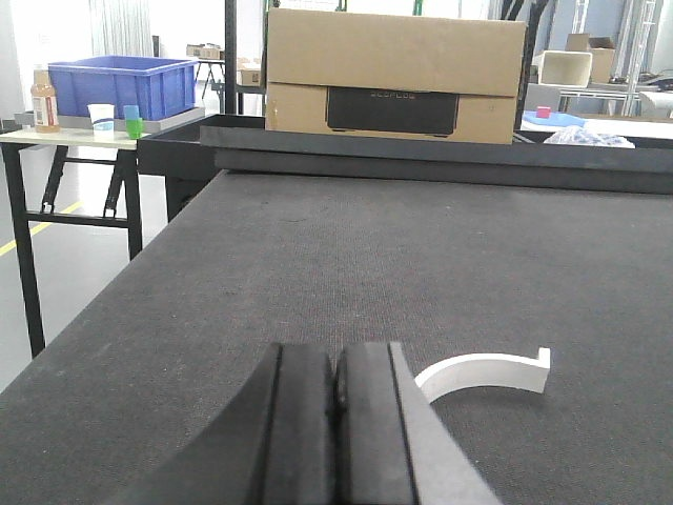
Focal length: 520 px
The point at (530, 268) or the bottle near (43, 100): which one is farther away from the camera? the bottle near (43, 100)
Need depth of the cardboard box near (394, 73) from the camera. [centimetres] 92.7 centimetres
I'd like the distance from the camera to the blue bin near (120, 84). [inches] 56.7 inches
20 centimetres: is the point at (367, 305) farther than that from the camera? yes
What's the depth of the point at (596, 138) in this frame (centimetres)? 155.7 centimetres
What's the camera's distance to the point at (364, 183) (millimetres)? 932 millimetres
